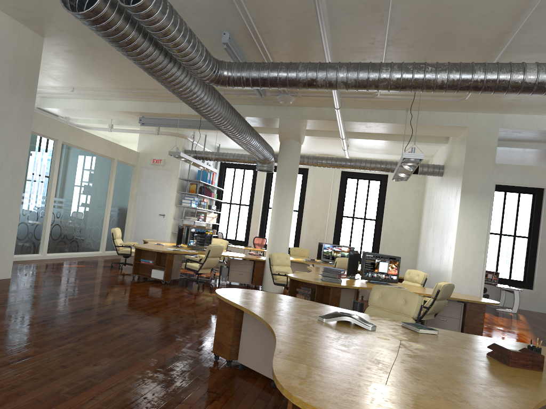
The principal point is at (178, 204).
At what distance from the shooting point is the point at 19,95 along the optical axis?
27.1ft

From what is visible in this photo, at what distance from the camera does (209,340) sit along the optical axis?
19.7 feet

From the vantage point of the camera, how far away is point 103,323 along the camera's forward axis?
614 centimetres

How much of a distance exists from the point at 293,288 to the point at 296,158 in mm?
4022

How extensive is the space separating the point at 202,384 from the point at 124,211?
1170 centimetres

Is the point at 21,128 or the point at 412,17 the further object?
the point at 21,128

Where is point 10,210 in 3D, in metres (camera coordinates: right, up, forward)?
(-2.97, -0.11, 8.39)

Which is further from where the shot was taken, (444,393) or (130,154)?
(130,154)

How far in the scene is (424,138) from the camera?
12.5 meters

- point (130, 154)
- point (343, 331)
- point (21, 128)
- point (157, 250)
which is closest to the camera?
point (343, 331)

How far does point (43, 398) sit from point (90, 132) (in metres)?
15.7

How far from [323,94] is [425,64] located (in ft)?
14.4

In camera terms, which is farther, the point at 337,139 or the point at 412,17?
the point at 337,139

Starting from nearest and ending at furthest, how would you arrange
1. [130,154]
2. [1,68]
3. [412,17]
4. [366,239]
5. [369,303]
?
[369,303] < [412,17] < [1,68] < [130,154] < [366,239]

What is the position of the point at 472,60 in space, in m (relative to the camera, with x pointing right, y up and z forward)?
(4.48, 2.19, 7.20)

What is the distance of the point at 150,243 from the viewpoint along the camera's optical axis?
11.9 m

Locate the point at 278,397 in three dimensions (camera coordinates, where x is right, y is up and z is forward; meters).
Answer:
(0.90, -1.74, 4.27)

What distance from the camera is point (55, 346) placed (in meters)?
4.90

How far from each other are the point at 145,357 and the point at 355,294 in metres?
6.72

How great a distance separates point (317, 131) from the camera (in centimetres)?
1349

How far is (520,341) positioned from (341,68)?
6.87 metres

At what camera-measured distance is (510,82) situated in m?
5.23

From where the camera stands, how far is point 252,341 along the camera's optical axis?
190 inches
